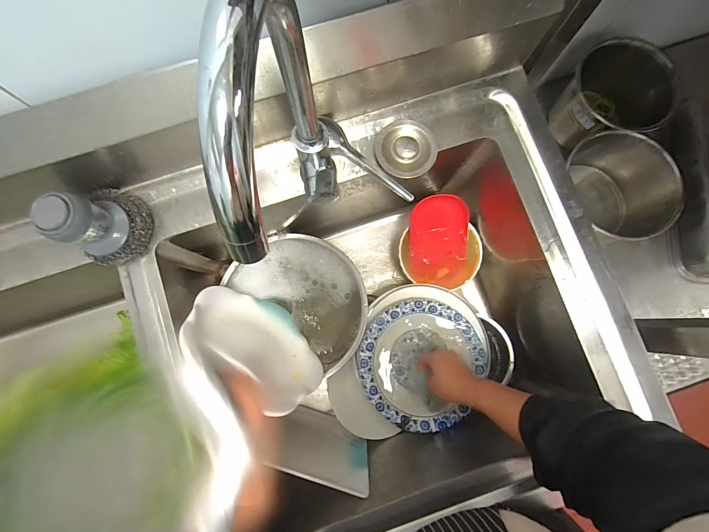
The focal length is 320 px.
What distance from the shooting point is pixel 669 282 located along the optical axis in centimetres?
56.7

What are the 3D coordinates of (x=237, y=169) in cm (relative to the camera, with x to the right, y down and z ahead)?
(-5.4, -4.4, 14.8)

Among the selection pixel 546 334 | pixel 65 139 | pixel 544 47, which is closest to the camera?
pixel 65 139

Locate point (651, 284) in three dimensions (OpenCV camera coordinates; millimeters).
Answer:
(510, 32, 563)

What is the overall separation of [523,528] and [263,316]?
42.7cm

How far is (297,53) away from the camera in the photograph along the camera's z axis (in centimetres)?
24.0

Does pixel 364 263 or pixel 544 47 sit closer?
pixel 544 47

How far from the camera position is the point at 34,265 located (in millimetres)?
433

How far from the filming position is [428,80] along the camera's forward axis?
1.425 feet

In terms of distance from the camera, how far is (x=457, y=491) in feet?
1.262

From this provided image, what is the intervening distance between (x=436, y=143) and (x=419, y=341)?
333 millimetres

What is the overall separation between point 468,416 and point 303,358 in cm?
29.5

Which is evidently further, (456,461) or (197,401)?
(456,461)

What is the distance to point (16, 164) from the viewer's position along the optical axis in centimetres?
32.8

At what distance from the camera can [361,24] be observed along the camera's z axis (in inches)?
13.44

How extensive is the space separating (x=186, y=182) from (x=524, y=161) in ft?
1.526

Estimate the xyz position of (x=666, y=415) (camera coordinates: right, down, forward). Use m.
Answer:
(0.393, 0.189, 0.411)

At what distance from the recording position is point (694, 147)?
57.9cm

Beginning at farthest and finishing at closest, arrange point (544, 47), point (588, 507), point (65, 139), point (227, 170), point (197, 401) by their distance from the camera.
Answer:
point (544, 47) > point (197, 401) > point (65, 139) > point (588, 507) > point (227, 170)

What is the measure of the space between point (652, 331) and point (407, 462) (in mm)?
398

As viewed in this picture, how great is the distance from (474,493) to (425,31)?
0.531 m

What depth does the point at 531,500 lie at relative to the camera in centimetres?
40.9

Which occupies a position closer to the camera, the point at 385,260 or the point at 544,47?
the point at 544,47
